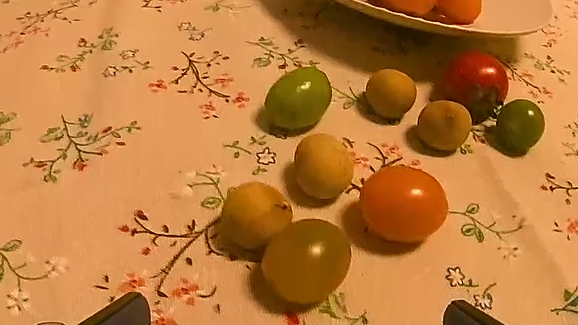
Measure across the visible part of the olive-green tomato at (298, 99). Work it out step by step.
True size ≈ 3.5 cm
Endpoints: (266, 116), (330, 84)
Apparent size = sqrt((330 - 266)^2 + (116 - 84)^2) = 72 px
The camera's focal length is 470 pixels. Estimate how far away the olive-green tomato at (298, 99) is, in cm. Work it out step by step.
Distance from the camera = focal length * true size / apparent size = 470 * 3.5 / 72 = 22.8 cm
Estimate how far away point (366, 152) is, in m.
0.225
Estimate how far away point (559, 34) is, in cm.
34.5
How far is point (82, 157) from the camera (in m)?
0.201
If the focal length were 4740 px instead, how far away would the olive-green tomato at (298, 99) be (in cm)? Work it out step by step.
Distance from the camera = focal length * true size / apparent size = 4740 * 3.5 / 72 = 230.4 cm
